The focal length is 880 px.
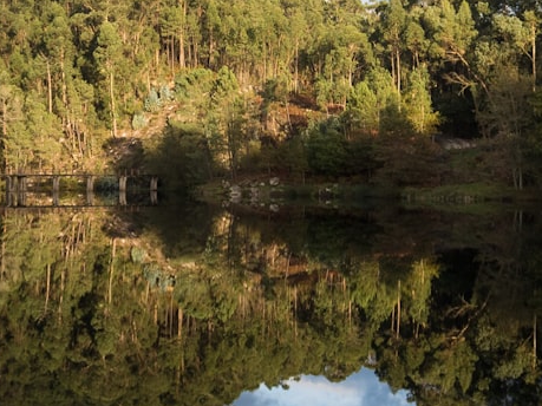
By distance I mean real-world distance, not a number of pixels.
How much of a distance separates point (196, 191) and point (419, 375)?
6446 cm

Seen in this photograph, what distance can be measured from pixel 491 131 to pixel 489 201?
1827 cm

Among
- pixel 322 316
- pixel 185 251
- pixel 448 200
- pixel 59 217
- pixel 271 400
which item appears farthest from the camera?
pixel 448 200

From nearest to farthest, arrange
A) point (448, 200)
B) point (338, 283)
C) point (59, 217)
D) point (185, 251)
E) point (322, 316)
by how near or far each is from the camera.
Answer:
point (322, 316) < point (338, 283) < point (185, 251) < point (59, 217) < point (448, 200)

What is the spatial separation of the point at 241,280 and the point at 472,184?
44.8m

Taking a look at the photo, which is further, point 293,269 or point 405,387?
point 293,269

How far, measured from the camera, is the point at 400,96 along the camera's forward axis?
79.2 meters

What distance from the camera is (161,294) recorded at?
1961 centimetres

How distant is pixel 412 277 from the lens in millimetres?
21598

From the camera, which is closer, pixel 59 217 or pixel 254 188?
pixel 59 217

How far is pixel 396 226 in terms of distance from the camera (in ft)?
135

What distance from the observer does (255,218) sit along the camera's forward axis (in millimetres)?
48739

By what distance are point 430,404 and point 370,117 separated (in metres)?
63.1

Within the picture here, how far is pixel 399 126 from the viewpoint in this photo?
222ft

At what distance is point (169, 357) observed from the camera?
13215mm

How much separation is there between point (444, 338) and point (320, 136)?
58.5 m

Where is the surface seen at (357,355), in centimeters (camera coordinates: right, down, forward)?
(128, 230, 1374)

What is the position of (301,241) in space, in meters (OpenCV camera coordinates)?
(1.10, 1.40, 33.05)

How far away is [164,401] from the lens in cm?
1097

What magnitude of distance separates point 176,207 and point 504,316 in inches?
1950

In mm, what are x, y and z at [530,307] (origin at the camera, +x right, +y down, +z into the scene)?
(4908, 1969, 17692)

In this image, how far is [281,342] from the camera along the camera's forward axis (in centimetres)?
1450

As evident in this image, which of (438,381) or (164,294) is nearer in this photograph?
(438,381)
